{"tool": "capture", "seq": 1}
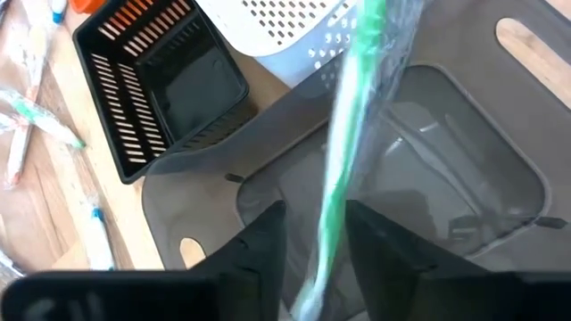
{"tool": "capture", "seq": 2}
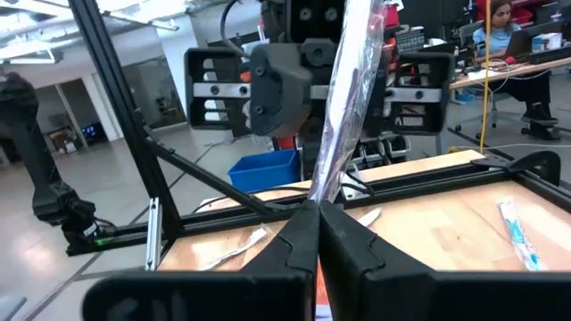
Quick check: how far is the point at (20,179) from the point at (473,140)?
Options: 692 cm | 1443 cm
692 cm
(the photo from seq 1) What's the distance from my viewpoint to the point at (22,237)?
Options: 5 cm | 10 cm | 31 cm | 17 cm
31 cm
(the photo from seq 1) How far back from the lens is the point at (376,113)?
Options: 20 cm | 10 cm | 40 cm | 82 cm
20 cm
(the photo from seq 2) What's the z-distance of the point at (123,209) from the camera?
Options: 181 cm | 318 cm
318 cm
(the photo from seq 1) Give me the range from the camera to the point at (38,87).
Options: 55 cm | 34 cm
34 cm
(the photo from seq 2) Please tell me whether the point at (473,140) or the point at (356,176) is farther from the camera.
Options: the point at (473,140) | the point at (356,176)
the point at (473,140)
